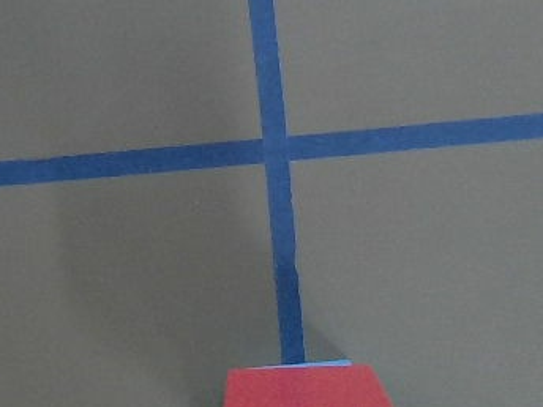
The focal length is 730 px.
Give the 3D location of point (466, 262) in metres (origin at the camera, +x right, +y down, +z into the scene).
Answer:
(0.081, 0.025, 0.303)

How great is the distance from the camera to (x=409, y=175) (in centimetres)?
30.0

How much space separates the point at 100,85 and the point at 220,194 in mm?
65

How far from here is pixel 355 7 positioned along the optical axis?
0.964 ft

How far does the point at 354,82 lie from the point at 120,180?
0.103 meters

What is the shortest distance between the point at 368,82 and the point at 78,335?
158mm

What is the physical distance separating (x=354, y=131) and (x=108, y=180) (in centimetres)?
10.2

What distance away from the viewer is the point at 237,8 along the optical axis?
0.963 feet

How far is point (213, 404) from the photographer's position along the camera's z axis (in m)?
0.307

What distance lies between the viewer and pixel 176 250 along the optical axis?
302mm

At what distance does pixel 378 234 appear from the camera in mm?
302

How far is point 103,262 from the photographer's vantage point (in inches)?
11.89

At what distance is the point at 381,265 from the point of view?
11.91 inches

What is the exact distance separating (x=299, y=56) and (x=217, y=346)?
0.407 feet

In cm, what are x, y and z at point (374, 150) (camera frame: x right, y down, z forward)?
(4.2, -2.2, 29.9)

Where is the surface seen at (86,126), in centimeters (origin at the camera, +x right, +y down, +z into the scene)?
(-7.5, -3.1, 29.7)

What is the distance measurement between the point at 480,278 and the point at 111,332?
0.155 metres

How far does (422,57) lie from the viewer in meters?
0.296
